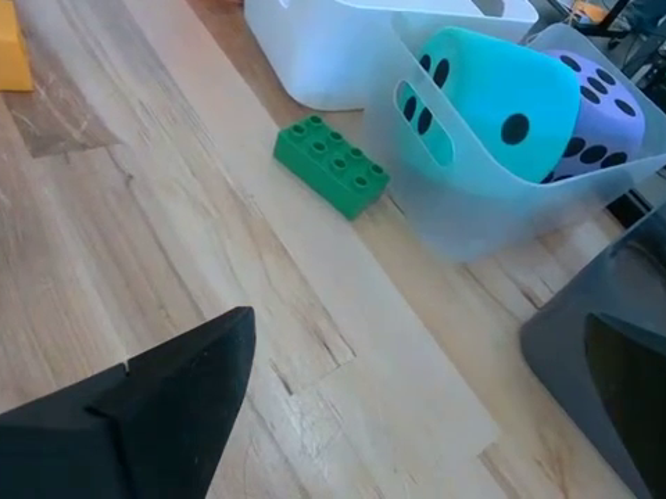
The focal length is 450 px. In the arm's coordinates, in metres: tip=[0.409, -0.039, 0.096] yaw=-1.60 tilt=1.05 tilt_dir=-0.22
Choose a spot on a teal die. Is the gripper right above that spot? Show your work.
Teal die: at (498, 103)
Spot straight below the gripper: (319, 443)
Gap right in the image ≈ 0.062 m
Gap up in the image ≈ 0.154 m
Image right, in the arm's axes = (cos(yaw), sin(yaw)) = (cos(-1.60), sin(-1.60)) = (-0.029, -1.000)
Image up, in the arm's axes = (-sin(yaw), cos(yaw)) = (1.000, -0.029)
Move = gap right * image right + gap up * image up = 0.062 * (-0.029, -1.000) + 0.154 * (1.000, -0.029) = (0.152, -0.066) m
Target = tip + move = (0.409, -0.039) + (0.152, -0.066) = (0.561, -0.105) m
Length of the move = sqrt(0.152^2 + (-0.066)^2) = 0.166 m
Lined up (within 0.02 m)? 0.166 >= 0.02, so no
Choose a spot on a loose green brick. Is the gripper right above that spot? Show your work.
Loose green brick: at (333, 165)
Spot straight below the gripper: (319, 443)
Gap right in the image ≈ -0.010 m, after correcting for the viewing angle (in raw pixels, the point is right of the landing spot)
Gap up in the image ≈ 0.145 m
Image right, in the arm's axes = (cos(yaw), sin(yaw)) = (cos(-1.60), sin(-1.60)) = (-0.029, -1.000)
Image up, in the arm's axes = (-sin(yaw), cos(yaw)) = (1.000, -0.029)
Move = gap right * image right + gap up * image up = -0.010 * (-0.029, -1.000) + 0.145 * (1.000, -0.029) = (0.145, 0.006) m
Target = tip + move = (0.409, -0.039) + (0.145, 0.006) = (0.554, -0.033) m
Length of the move = sqrt(0.145^2 + 0.006^2) = 0.145 m
Lined up (within 0.02 m)? 0.145 >= 0.02, so no
